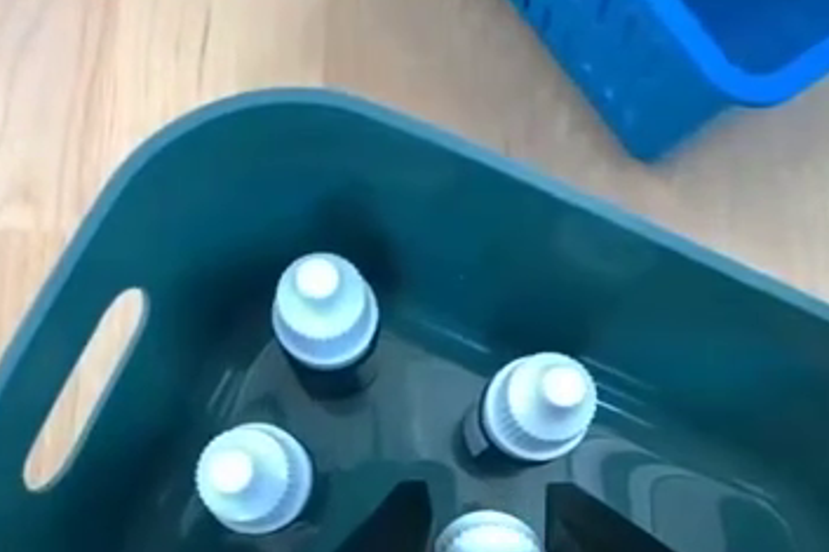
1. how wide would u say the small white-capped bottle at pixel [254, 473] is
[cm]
1.8 cm
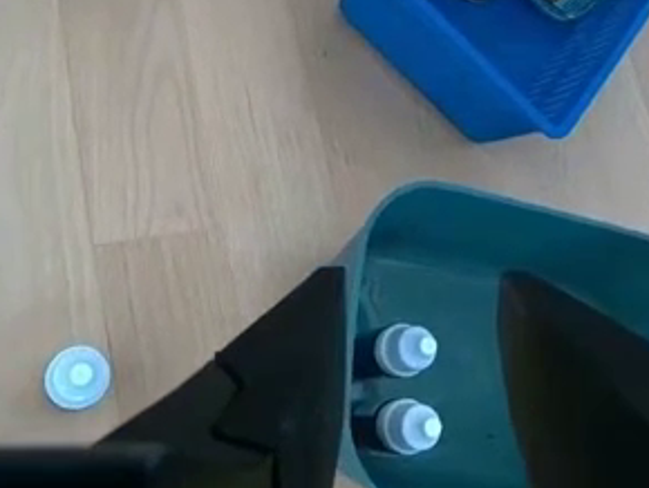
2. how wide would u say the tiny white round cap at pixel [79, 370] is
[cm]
1.7 cm
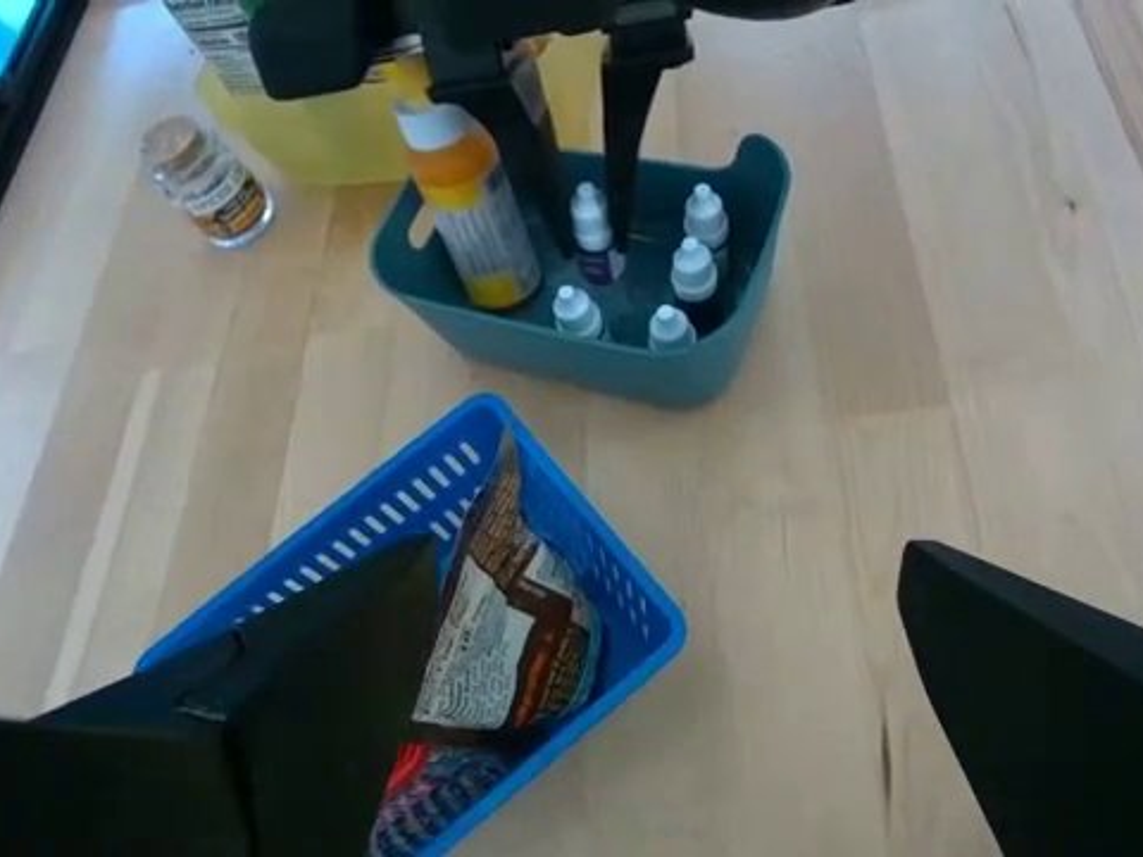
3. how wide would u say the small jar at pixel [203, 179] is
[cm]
3.8 cm
